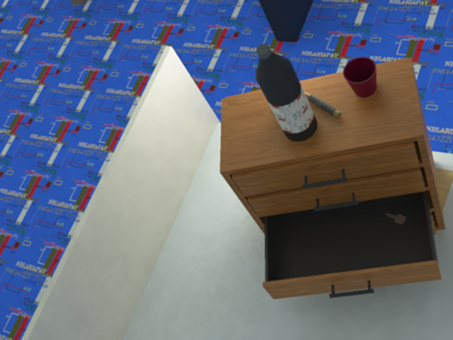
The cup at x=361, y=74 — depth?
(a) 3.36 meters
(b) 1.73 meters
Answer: (b) 1.73 meters
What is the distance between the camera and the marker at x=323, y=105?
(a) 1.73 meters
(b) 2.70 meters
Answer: (a) 1.73 meters
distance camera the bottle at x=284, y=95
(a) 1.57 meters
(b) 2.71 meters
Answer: (a) 1.57 meters
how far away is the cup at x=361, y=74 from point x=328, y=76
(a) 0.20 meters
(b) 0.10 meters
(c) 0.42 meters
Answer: (b) 0.10 meters
